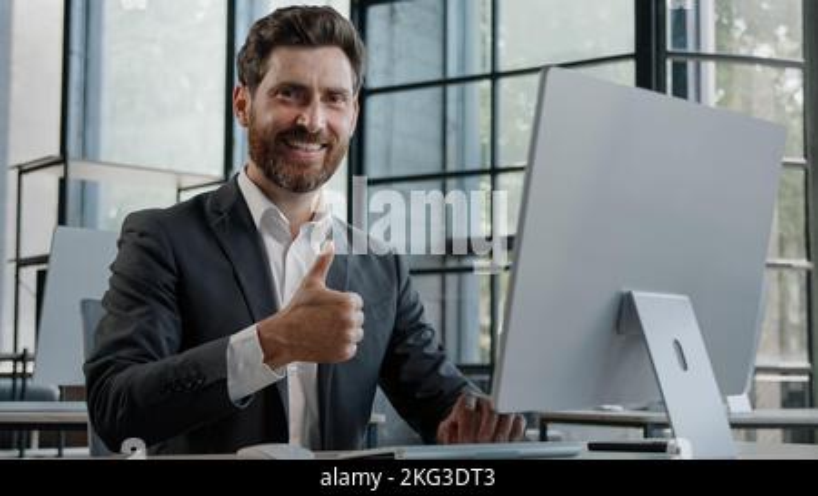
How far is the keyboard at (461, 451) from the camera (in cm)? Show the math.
Endpoints: (337, 456), (586, 448)
Physical span ≈ 27.6 cm
Span in the image = √((586 − 337)² + (456 − 448)²) = 249 px
Focal length ≈ 1830 px
Depth = focal length × physical span / span in the image = 1830 × 27.6 / 249 = 202.8 cm
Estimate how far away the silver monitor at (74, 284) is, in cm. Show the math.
Endpoints: (85, 227), (63, 385)
Physical span ≈ 30.7 cm
Span in the image = √((85 − 63)² + (385 − 227)²) = 160 px
Depth = focal length × physical span / span in the image = 1830 × 30.7 / 160 = 351.1 cm
